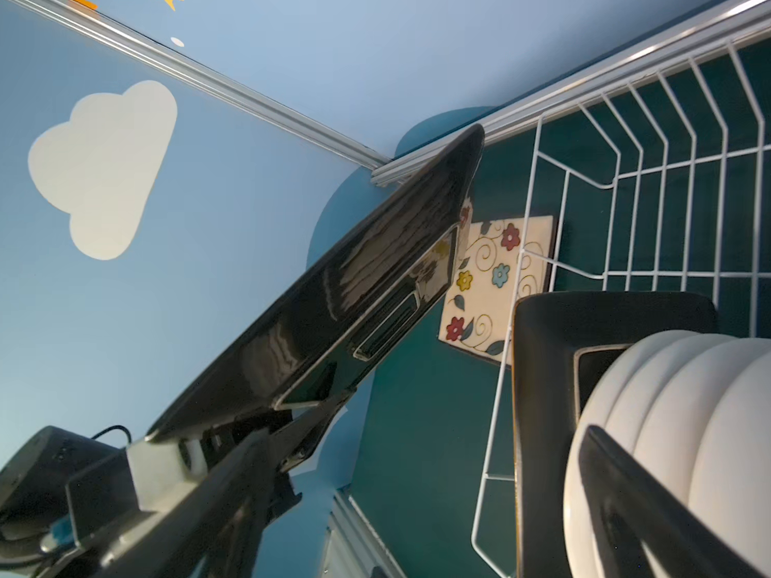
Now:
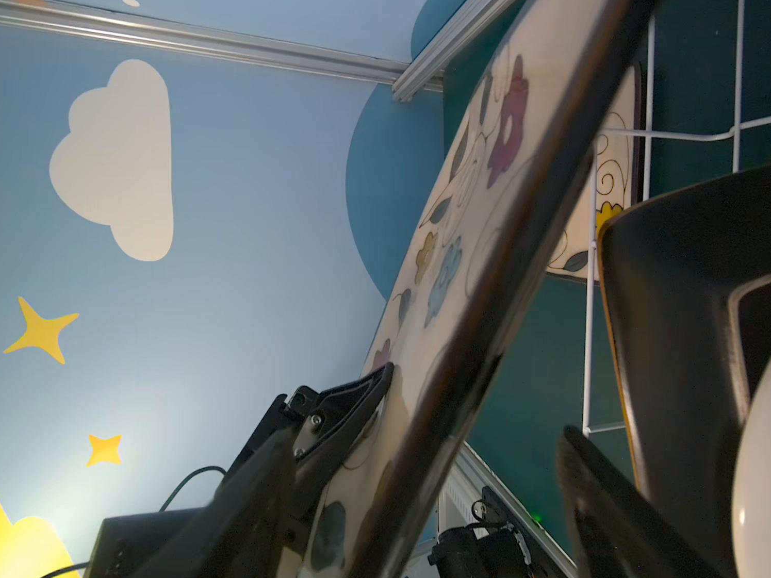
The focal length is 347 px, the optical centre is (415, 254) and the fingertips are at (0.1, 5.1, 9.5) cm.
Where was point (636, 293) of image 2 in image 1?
[529, 343]
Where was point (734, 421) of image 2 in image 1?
[570, 431]
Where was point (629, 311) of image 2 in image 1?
[525, 357]
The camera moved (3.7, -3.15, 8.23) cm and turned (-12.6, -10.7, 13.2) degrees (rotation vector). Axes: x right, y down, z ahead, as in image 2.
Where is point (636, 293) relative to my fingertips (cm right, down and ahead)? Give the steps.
In image 1: (529, 343)
Lens distortion: small, but non-square pixels can throw off triangulation
Depth ~ 13.2 cm
Right of the camera = (x - centre x) * depth / focal length = (636 - 415) * 13.2 / 347 = 8.4 cm
Down from the camera = (y - centre y) * depth / focal length = (293 - 254) * 13.2 / 347 = 1.5 cm
From the fingertips = (right, down, depth) - fingertips = (8.4, 1.5, 13.2) - (0.1, 5.1, 9.5) = (8.3, -3.6, 3.7) cm
Would closing now pinch that exact spot? no
